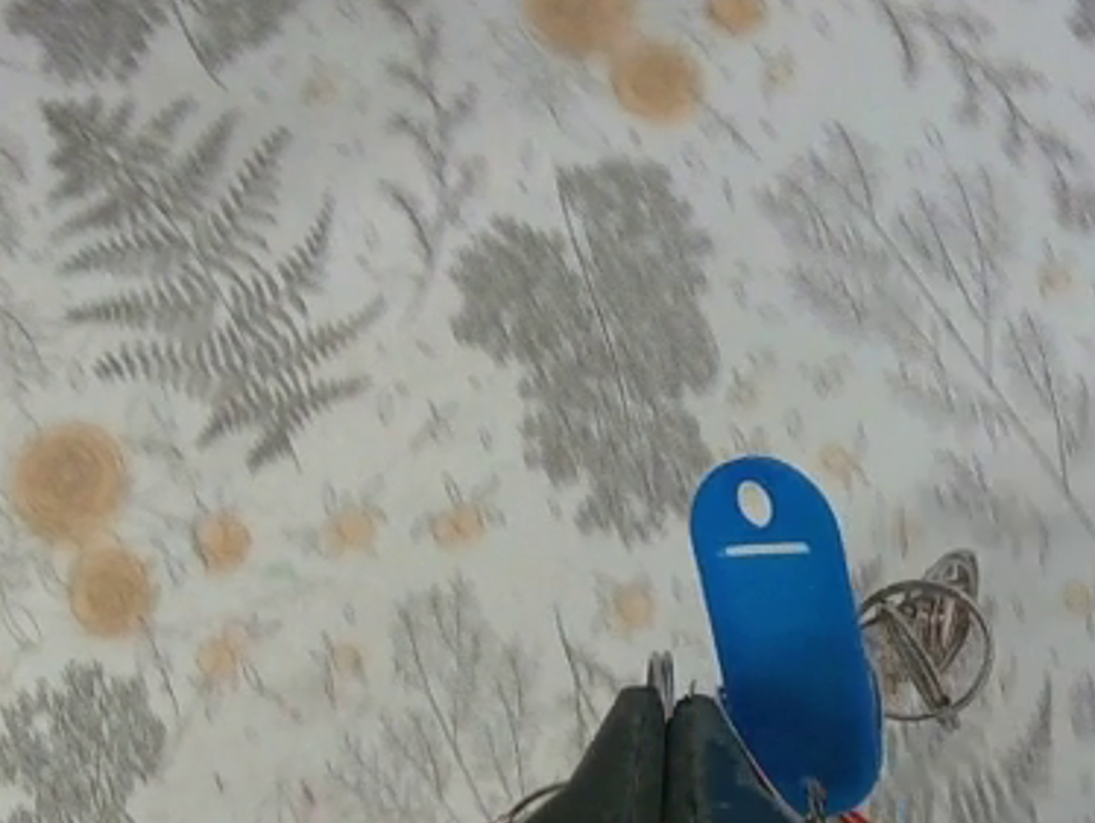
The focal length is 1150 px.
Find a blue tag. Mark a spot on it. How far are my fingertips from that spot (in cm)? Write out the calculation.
Where the fingertips would meet: pixel (669, 722), depth: about 14.9 cm
Blue tag: pixel (765, 534), depth: about 14.6 cm
Ahead = object depth - fingertip depth = 14.6 - 14.9 = -0.3 cm
Right of the fingertips: about 1.2 cm
Down from the fingertips: about -2.4 cm
Total distance = sqrt(ahead^2 + right^2 + down^2) = sqrt((-0.3)^2 + 1.2^2 + (-2.4)^2) = 2.7 cm
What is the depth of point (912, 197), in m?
0.384
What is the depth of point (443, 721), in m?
0.360
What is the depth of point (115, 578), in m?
0.370
